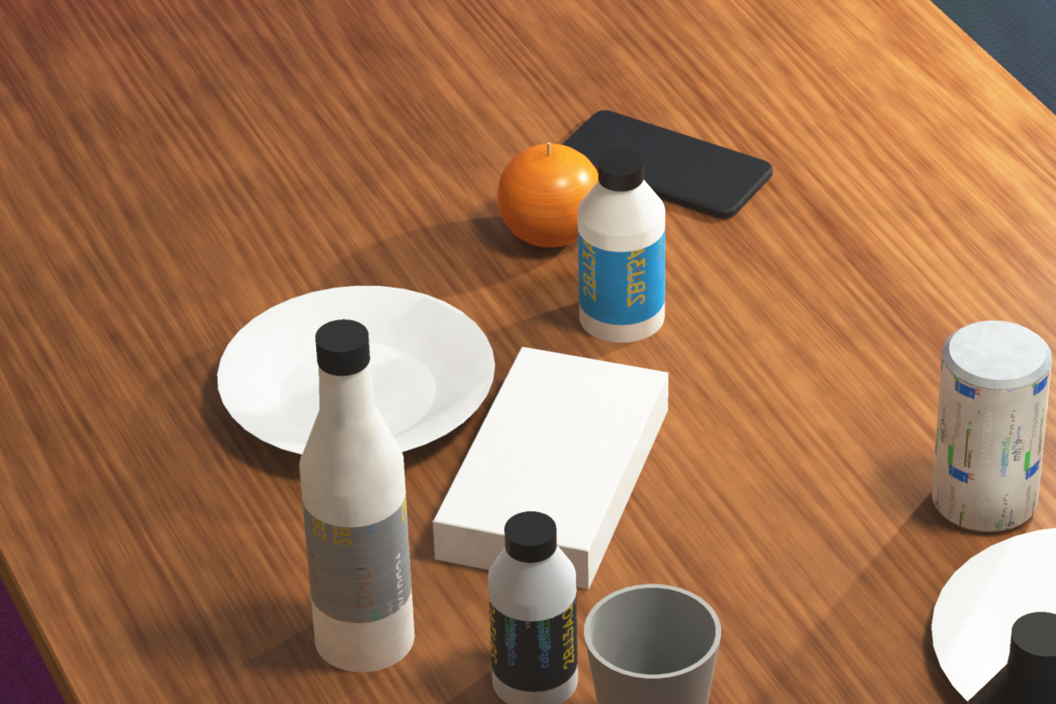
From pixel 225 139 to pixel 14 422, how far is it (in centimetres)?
34.2

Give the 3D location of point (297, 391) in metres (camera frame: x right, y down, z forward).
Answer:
(-0.152, 0.026, 2.119)

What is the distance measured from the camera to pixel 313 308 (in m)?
2.166

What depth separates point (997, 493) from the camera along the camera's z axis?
197.4cm

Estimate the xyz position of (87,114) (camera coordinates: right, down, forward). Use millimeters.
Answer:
(-327, -177, 2389)

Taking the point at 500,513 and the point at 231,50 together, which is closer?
the point at 500,513

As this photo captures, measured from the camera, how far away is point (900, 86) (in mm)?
2392

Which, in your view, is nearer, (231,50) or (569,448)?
(569,448)

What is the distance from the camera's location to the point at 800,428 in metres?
2.083

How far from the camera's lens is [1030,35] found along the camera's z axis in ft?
9.473

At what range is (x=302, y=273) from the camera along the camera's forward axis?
2228mm

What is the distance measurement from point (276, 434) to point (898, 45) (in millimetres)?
642

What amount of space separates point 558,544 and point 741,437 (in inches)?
7.25

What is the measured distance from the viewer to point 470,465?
6.600ft

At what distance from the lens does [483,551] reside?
1974mm

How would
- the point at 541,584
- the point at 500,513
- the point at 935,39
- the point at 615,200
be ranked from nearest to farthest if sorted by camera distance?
the point at 541,584, the point at 500,513, the point at 615,200, the point at 935,39

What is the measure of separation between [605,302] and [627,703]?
0.413 m
